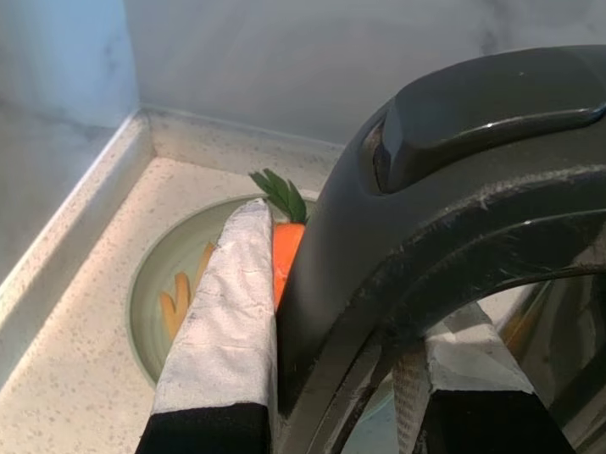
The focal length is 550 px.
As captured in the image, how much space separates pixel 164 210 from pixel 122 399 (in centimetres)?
17.2

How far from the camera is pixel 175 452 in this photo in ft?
0.238

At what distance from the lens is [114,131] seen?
45.3 cm

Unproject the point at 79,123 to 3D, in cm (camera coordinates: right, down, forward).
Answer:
(-16.5, -7.6, 39.8)

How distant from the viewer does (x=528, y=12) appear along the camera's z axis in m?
0.358

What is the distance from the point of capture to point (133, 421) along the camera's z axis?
33.5 cm

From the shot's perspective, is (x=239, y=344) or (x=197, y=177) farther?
(x=197, y=177)

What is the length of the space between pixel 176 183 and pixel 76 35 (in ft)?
0.503

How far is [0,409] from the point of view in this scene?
332 millimetres

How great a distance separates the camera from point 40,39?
0.334 m

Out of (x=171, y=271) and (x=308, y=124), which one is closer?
(x=171, y=271)

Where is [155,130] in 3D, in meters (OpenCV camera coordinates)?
(-0.132, -0.085, 0.489)

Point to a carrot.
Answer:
(286,254)

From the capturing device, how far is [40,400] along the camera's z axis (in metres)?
0.339

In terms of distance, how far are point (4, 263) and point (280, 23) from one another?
0.253 meters

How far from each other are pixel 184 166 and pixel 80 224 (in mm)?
127

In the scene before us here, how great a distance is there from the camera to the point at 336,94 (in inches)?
17.16
